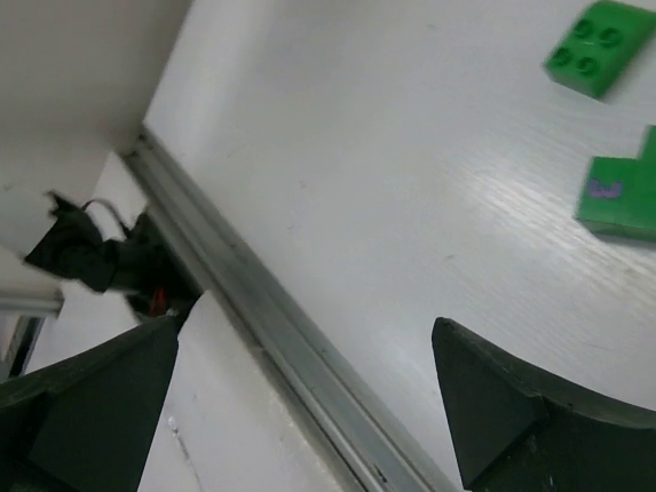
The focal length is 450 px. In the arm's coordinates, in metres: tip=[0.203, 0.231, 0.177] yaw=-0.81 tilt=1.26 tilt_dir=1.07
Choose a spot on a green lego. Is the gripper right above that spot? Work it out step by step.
Green lego: pixel (609, 33)
Going straight down, the gripper lands at: (501, 356)
Error right in the picture ≈ 0.082 m
Error up in the picture ≈ 0.159 m
Picture right, in the arm's axes = (cos(yaw), sin(yaw)) = (cos(-0.81), sin(-0.81)) = (0.689, -0.724)
Picture up, in the arm's axes = (-sin(yaw), cos(yaw)) = (0.724, 0.689)
Move = error right × picture right + error up × picture up = 0.082 × (0.689, -0.724) + 0.159 × (0.724, 0.689) = (0.172, 0.050) m
New position = tip + move = (0.203, 0.231) + (0.172, 0.050) = (0.375, 0.281) m
Length of the move = √(0.172² + 0.050²) = 0.179 m
Lined up (within 0.02 m)? 0.179 ≥ 0.02, so no
